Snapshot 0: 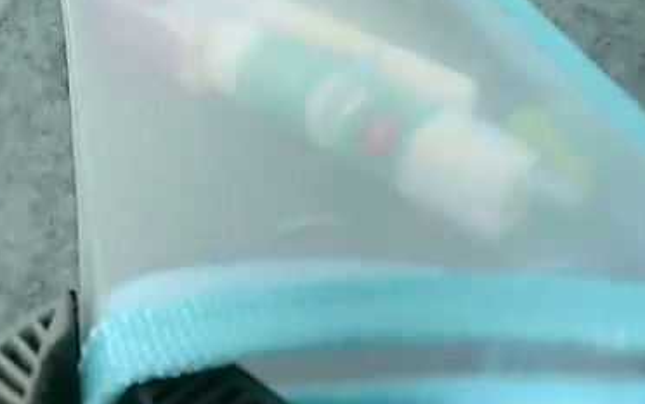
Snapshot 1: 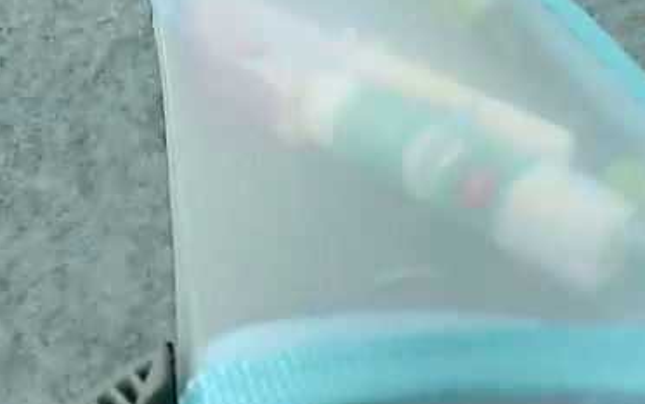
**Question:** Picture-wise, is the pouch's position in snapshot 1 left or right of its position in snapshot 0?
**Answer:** right

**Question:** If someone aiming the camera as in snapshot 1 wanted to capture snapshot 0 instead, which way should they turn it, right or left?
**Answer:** right

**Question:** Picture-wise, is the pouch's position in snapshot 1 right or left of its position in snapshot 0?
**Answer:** right

